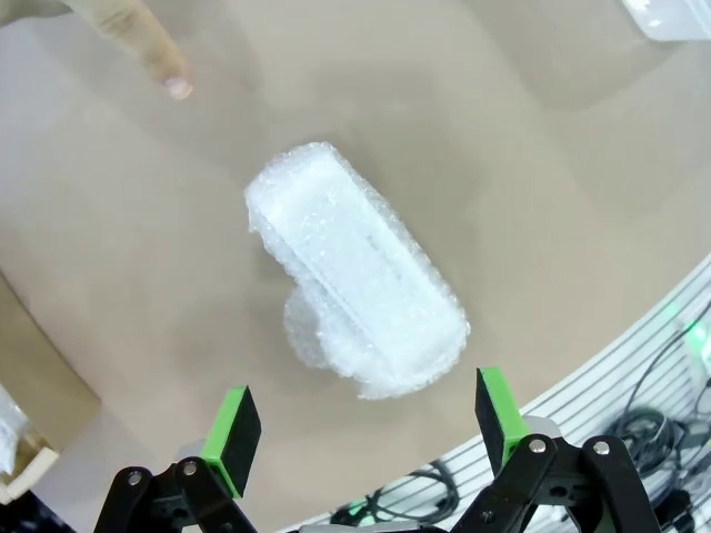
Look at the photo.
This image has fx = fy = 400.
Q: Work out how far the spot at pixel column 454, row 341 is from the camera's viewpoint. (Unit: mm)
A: 226 mm.
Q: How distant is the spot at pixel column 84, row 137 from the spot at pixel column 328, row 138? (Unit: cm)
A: Straight line: 19.9 cm.
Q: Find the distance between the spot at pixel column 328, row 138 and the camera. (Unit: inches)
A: Close to 10.5 in.
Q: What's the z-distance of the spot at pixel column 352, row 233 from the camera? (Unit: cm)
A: Maybe 20.3 cm.
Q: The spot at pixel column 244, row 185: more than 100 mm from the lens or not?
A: Yes.
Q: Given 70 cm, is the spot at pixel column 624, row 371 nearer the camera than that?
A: Yes.
